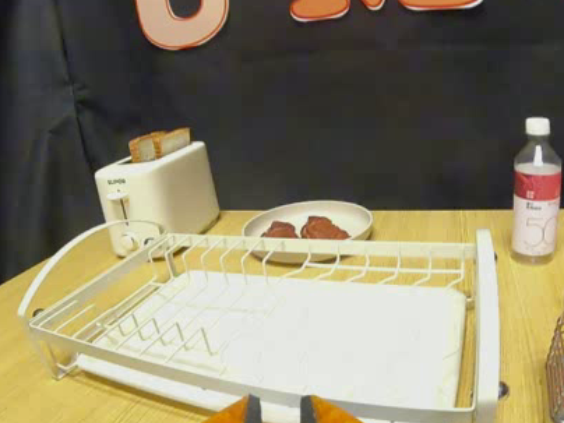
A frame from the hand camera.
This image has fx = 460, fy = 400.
the surface at (x=373, y=231) distance to camera (centimetres) ... 70.3
the surface at (x=0, y=48) z distance from camera (centimetres) ... 88.3
camera range gap the surface at (x=240, y=64) over the surface at (x=28, y=365) (centimetres) ... 45.7
the surface at (x=77, y=384) ↔ the surface at (x=529, y=278) distance (centimetres) ... 51.3
measured distance the surface at (x=28, y=365) to the surface at (x=41, y=104) (centimetres) ... 83.2
the surface at (x=529, y=278) z distance from camera (centimetres) ... 48.2
the surface at (x=0, y=48) → the surface at (x=373, y=231) length (centimetres) ... 96.8
the surface at (x=77, y=384) distance from viewpoint (centimetres) ... 38.7
